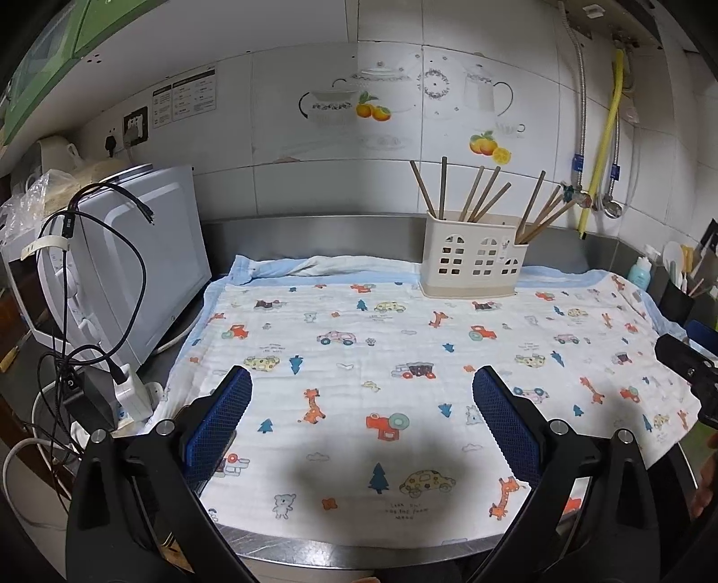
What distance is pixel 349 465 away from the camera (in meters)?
0.220

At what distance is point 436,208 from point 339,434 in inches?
17.84

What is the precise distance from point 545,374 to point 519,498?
0.187 meters

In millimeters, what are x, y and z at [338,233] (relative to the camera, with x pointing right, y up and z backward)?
(-47, 110, -527)

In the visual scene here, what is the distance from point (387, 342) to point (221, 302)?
29.7cm

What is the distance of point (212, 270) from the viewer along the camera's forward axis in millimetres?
554

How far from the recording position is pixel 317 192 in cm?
51.2

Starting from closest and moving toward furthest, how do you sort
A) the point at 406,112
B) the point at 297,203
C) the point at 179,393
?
the point at 179,393
the point at 406,112
the point at 297,203

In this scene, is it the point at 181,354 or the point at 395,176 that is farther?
the point at 395,176

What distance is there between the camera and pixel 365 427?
10.18 inches

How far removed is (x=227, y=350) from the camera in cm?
34.6

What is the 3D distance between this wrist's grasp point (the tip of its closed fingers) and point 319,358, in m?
0.227

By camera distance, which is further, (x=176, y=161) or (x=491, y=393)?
(x=176, y=161)

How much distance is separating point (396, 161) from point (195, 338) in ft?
1.523

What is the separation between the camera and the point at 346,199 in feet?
1.712

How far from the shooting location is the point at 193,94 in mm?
379

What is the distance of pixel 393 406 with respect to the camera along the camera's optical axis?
282 mm

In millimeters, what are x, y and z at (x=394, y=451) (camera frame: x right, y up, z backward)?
(31, -156, -234)

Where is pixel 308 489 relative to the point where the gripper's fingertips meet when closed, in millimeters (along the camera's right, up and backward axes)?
(-47, -143, -65)

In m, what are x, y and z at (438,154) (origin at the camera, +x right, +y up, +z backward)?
(0.147, 0.262, -0.476)

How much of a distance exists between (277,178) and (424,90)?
0.333 metres

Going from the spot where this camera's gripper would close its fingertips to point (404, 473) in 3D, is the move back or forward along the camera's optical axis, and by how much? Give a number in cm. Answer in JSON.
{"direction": "forward", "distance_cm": 8.2}

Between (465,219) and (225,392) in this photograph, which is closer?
(225,392)

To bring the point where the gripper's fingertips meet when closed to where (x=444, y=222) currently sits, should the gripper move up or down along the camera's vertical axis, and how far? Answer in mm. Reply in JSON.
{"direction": "up", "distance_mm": 139}

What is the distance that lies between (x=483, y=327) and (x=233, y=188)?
0.534 meters

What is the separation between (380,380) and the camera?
1.034ft

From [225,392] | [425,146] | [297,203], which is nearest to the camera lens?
[225,392]
